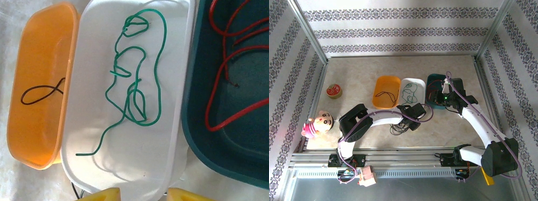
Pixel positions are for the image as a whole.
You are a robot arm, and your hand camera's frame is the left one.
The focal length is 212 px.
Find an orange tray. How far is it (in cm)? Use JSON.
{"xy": [40, 47], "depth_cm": 39.5}
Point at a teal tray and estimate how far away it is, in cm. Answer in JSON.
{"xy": [239, 151], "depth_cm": 20.8}
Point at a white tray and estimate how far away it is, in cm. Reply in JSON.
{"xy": [97, 127], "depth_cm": 31.5}
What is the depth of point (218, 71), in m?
0.215
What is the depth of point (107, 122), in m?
0.315
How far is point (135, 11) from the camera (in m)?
0.292
